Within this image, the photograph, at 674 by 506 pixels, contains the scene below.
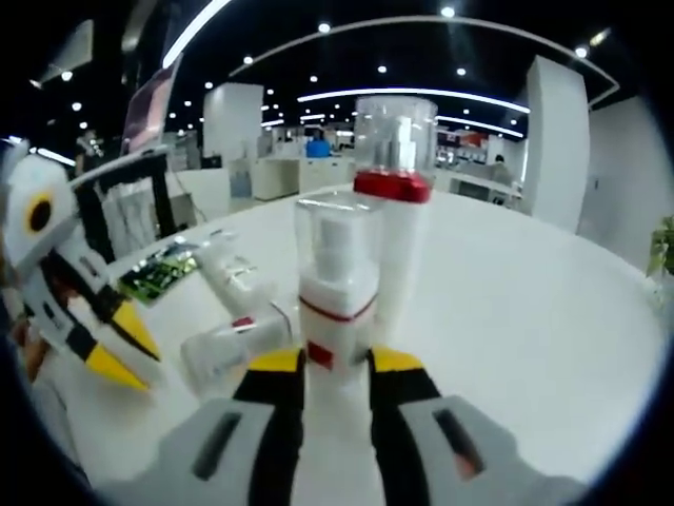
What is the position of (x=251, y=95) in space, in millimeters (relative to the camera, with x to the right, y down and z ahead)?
(-1693, -3070, 3292)

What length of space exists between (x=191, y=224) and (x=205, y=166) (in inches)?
104.85

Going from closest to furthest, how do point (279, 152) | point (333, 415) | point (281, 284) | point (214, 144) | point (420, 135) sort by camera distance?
point (420, 135) → point (333, 415) → point (281, 284) → point (279, 152) → point (214, 144)

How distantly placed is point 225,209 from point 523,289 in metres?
2.115

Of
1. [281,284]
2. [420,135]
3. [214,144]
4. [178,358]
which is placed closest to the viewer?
[420,135]

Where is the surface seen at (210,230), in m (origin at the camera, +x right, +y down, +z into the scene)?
(-0.250, -0.042, 0.381)

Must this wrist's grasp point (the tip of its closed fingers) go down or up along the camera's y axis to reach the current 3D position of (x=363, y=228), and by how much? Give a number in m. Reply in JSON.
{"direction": "up", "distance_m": 0.064}

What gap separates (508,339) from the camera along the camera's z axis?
15.2 centimetres

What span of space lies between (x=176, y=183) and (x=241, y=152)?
8.166 ft

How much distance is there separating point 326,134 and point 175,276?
17.385 feet

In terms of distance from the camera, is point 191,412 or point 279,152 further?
point 279,152

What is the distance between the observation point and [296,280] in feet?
0.802

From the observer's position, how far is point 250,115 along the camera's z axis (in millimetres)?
3440

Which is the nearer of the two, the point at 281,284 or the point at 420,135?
the point at 420,135

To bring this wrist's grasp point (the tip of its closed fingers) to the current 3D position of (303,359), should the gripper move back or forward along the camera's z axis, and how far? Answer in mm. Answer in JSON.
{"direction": "back", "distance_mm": 29}

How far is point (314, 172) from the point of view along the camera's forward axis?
2660mm

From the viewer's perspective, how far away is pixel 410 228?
0.099 m

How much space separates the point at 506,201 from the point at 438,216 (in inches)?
95.73

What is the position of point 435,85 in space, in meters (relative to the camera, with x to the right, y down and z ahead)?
(1.935, -3.266, 3.110)

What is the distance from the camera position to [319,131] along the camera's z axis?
4608 mm

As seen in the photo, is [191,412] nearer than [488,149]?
Yes

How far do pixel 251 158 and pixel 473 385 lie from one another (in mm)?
4244

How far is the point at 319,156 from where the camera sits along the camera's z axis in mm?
2755

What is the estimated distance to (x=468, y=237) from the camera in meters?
0.381

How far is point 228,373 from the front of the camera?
126mm

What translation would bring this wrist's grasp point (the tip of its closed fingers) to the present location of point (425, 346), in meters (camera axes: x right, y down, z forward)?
(0.062, 0.023, 0.032)

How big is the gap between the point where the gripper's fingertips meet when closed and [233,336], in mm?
82
